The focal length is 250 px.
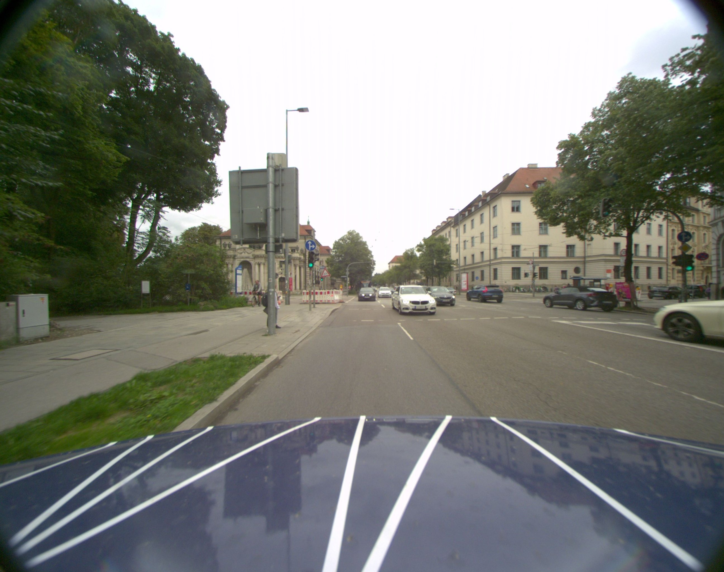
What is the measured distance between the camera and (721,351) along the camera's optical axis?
517cm

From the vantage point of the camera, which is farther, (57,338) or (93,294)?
(93,294)

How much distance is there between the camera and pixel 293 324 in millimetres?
10464

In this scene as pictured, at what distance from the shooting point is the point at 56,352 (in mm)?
6080

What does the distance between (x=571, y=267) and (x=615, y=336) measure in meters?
50.7

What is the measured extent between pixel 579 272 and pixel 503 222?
55.4ft

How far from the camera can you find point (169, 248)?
15.8 meters

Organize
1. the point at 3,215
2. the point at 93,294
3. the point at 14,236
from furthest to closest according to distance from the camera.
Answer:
the point at 93,294, the point at 14,236, the point at 3,215

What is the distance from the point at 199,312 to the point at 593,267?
194 feet

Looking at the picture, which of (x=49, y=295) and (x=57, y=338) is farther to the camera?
(x=49, y=295)

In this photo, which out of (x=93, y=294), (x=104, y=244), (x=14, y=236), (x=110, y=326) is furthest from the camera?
(x=104, y=244)

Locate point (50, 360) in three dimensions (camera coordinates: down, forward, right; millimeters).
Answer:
(1534, 5441, -6685)

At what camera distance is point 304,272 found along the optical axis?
54071mm

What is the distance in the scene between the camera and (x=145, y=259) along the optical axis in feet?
54.1

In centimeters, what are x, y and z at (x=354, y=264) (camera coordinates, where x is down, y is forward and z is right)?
(-475, 4962, -181)

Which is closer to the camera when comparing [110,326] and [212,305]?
[110,326]

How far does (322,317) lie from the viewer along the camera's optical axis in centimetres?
1243

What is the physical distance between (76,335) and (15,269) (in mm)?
3106

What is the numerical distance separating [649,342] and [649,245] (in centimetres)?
6395

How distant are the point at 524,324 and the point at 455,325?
2.46m

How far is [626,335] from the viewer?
288 inches

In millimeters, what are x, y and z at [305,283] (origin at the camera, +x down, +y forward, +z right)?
(-1100, 54209, -12433)

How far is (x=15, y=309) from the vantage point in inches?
249
